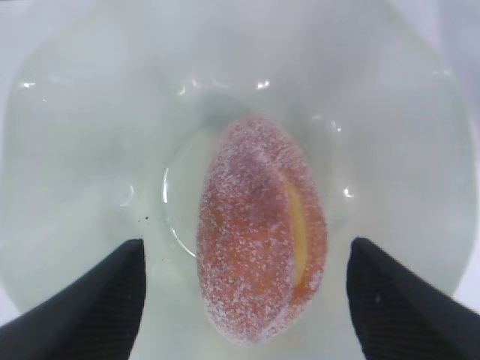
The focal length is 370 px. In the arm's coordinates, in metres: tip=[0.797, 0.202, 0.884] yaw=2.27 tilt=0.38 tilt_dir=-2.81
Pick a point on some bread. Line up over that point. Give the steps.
Bread: at (259, 224)
Going straight down, the gripper lands at: (232, 238)
Error right in the image ≈ 0.012 m
Error up in the image ≈ 0.006 m
Image right, in the arm's axes = (cos(yaw), sin(yaw)) = (cos(2.27), sin(2.27)) = (-0.644, 0.765)
Image up, in the arm's axes = (-sin(yaw), cos(yaw)) = (-0.765, -0.644)
Move = error right × image right + error up × image up = 0.012 × (-0.644, 0.765) + 0.006 × (-0.765, -0.644) = (-0.012, 0.005) m
Target = tip + move = (0.797, 0.202) + (-0.012, 0.005) = (0.785, 0.207) m
Distance to move = √((-0.012)² + 0.005²) = 0.013 m
Lined up before moving (within 0.02 m)? 0.013 < 0.02, so yes
